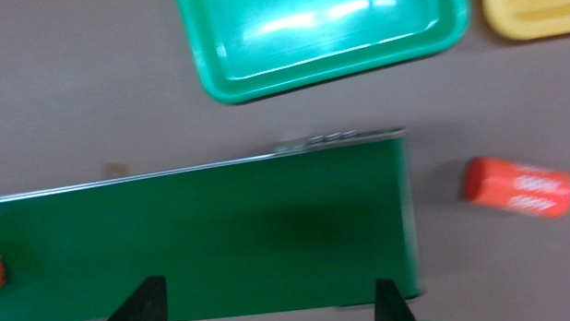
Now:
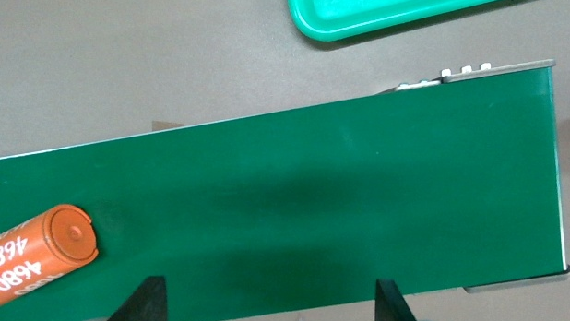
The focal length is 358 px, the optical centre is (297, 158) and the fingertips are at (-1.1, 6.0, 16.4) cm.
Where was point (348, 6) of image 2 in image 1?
[252, 68]
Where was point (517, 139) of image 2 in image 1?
[375, 195]
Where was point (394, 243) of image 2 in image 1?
[281, 272]
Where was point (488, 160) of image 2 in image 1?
[351, 211]
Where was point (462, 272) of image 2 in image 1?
[334, 295]
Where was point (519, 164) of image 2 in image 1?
[377, 215]
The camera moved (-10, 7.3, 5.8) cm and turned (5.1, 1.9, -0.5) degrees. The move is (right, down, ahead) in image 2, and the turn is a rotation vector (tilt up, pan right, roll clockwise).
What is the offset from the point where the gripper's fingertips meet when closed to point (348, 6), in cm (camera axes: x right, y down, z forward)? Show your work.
Match in image 1: (252, 68)
Lens distortion: small
Corrected for the turn = (252, 68) rotated by (-5.1, -1.9, 0.5) degrees = (241, 100)
Shift in x = 241 - 348 = -107 px
Pixels from centre = 241 - 297 = -56 px
Depth = (focal length * move right - pixels from centre * move ahead) / shift = (358 * (-10) - (-56) * 5.8) / (-107) = (-3580 - (-324.8)) / (-107) = -3255.2 / (-107) = 30.4 cm
Right of the camera = (x - centre x) * depth / focal length = (348 - 297) * 30.4 / 358 = 4.3 cm
Down from the camera = (y - centre y) * depth / focal length = (6 - 158) * 30.4 / 358 = -12.9 cm
From the fingertips = (right, down, depth) - fingertips = (4.3, -12.9, 30.4) - (-1.1, 6.0, 16.4) = (5.4, -18.9, 14.0) cm
Between the fingers? no
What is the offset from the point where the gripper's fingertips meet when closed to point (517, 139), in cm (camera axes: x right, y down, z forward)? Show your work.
Match in image 1: (375, 195)
Lens distortion: small
Corrected for the turn = (375, 195) rotated by (-5.1, -1.9, 0.5) degrees = (363, 228)
Shift in x = 363 - 517 = -154 px
Pixels from centre = 363 - 297 = 66 px
Depth = (focal length * move right - pixels from centre * move ahead) / shift = (358 * (-10) - 66 * 5.8) / (-154) = (-3580 - 382.8) / (-154) = -3962.8 / (-154) = 25.7 cm
Right of the camera ~ 16.0 cm
Down from the camera ~ -1.3 cm
From the fingertips = (right, down, depth) - fingertips = (16.0, -1.3, 25.7) - (-1.1, 6.0, 16.4) = (17.1, -7.3, 9.3) cm
Between the fingers? no
